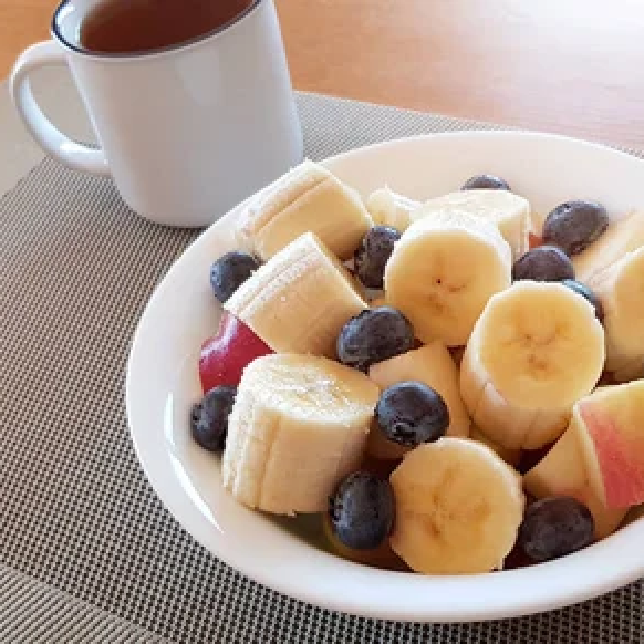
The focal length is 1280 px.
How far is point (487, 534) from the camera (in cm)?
33.7
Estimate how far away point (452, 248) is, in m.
0.37
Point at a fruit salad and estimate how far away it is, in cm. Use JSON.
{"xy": [456, 370], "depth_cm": 37.3}
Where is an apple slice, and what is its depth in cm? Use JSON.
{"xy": [642, 439], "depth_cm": 33.0}
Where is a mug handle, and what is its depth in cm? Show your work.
Location: (40, 120)
Edge pixels: (21, 54), (82, 171)
Span in the image = sqrt((82 - 21)**2 + (171 - 54)**2) = 132 px
Actual span ~ 5.4 cm
Distance from the camera = focal length * actual span / span in the image = 1280 * 5.4 / 132 = 52.4 cm
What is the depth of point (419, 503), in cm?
34.2
